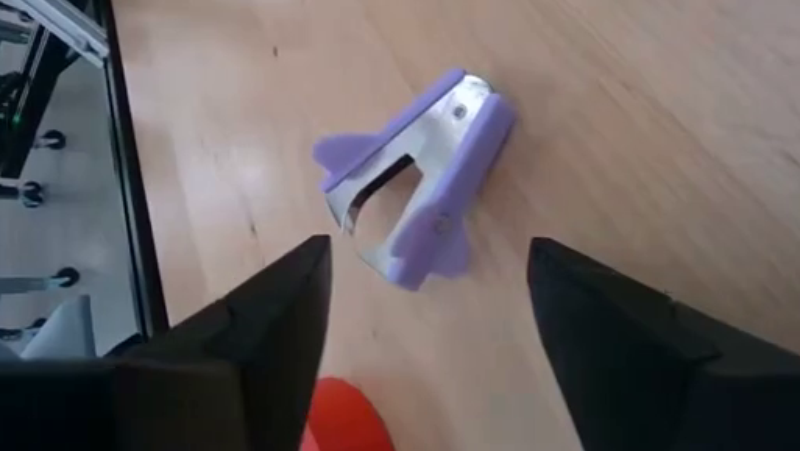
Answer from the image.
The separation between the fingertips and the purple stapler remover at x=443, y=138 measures 3.4 cm.
